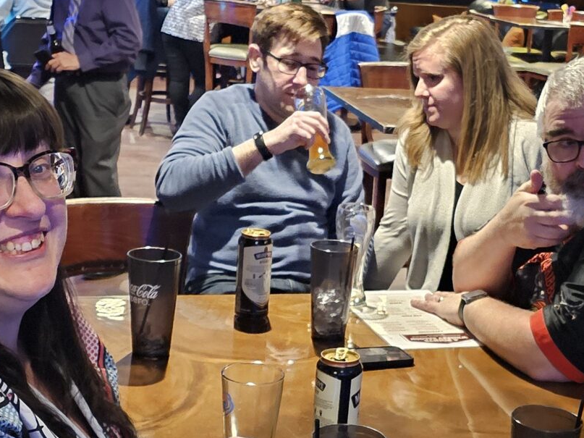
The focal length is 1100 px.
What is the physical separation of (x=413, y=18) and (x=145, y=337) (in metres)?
13.0

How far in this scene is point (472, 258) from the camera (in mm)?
2539

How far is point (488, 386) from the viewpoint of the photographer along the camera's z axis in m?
2.03

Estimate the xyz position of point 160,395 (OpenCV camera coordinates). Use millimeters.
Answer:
(-228, 310, 1925)

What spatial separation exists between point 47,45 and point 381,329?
500 cm

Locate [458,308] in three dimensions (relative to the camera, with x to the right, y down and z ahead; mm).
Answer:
(370, 199, 2410)

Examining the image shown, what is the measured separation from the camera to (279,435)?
1765 mm

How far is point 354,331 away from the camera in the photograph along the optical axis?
7.61 feet

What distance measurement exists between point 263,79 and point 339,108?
281 centimetres

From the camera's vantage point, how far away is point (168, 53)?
894 centimetres

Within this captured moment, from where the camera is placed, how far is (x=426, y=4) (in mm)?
14881

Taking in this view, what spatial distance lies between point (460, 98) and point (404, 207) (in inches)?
14.8

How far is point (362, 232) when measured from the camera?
2.53m

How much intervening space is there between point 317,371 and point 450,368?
0.47 metres

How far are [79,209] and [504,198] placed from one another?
1.16m

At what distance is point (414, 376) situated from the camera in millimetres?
2068

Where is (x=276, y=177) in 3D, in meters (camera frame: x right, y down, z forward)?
(-0.04, -0.11, 3.09)

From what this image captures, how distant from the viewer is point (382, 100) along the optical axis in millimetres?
5625
